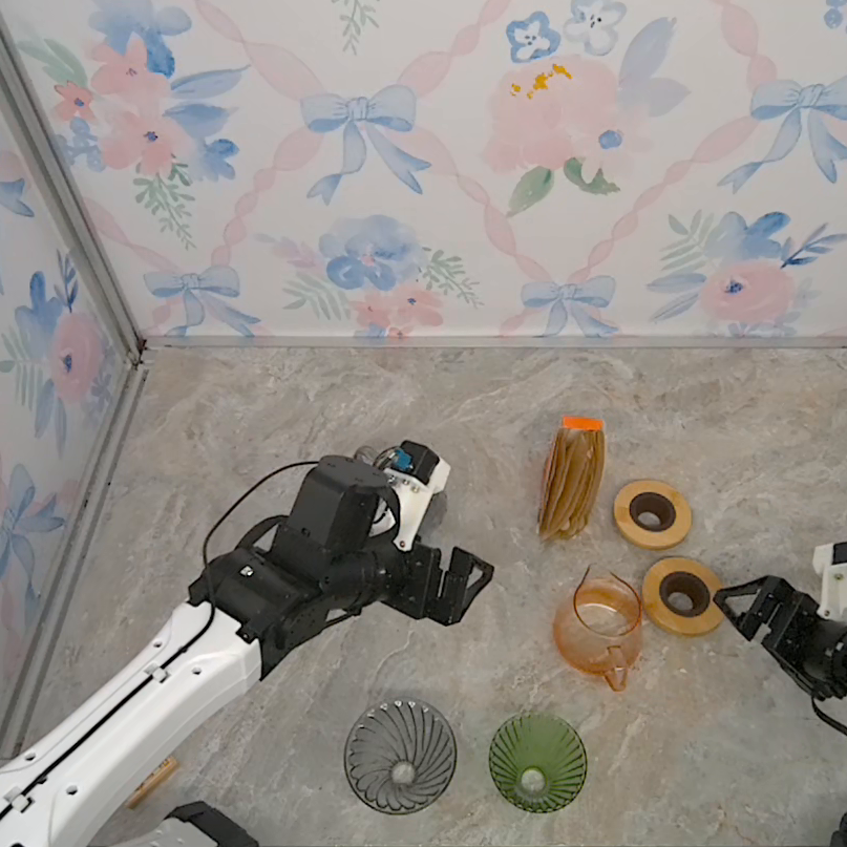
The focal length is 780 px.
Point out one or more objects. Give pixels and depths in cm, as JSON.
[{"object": "green glass dripper", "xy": [536, 763], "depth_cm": 82.1}, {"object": "orange glass carafe", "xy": [592, 637], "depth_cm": 95.2}, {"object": "grey glass dripper", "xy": [402, 756], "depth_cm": 82.3}]
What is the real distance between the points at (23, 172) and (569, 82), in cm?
69.8
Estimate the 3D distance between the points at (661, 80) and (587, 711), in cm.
75.7
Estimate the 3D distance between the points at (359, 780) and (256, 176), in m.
0.77
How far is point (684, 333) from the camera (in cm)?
128.8
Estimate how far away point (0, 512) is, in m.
0.93
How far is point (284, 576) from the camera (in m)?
0.57
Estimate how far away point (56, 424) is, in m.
1.07
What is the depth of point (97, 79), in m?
0.96
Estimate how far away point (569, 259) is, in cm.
118.4
